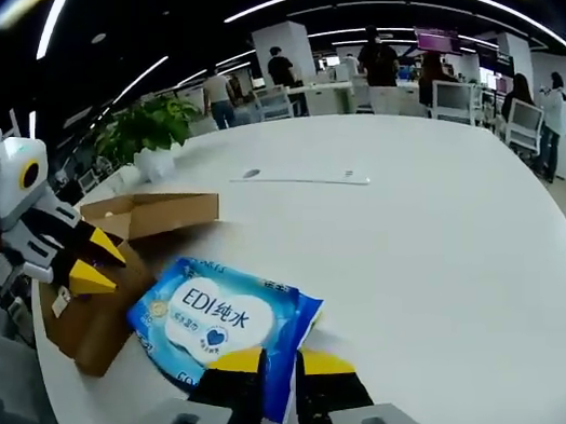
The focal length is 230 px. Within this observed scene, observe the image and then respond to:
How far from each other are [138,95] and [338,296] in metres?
6.851

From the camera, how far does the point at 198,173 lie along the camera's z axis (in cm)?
62.6

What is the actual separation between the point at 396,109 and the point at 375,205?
100.08 inches

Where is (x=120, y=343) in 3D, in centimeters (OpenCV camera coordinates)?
(-19.5, 14.9, 18.6)

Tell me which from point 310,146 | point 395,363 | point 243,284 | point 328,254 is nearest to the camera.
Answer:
point 395,363

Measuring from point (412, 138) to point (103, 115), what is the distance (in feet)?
23.301

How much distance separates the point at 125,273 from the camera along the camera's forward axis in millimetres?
207

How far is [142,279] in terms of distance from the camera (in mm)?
225

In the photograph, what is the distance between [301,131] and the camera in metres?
0.750

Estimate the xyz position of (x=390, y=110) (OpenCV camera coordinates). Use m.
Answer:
(1.232, -1.215, 2.268)

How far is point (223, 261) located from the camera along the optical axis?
0.280 meters

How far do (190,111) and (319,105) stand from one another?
2542 millimetres

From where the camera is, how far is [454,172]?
34.6cm

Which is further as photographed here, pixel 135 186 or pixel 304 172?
pixel 135 186

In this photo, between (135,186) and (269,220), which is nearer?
(269,220)

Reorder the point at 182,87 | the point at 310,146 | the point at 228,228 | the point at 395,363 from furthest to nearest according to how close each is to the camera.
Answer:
the point at 182,87 → the point at 310,146 → the point at 228,228 → the point at 395,363

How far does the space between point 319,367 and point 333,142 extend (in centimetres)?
56.4

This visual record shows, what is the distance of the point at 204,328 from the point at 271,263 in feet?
0.381

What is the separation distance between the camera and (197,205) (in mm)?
301

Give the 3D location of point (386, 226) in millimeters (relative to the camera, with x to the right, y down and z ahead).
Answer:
(130, 15, 268)

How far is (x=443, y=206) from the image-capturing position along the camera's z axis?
0.273 meters

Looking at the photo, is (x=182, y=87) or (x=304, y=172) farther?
(x=182, y=87)

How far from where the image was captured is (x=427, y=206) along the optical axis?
281 mm
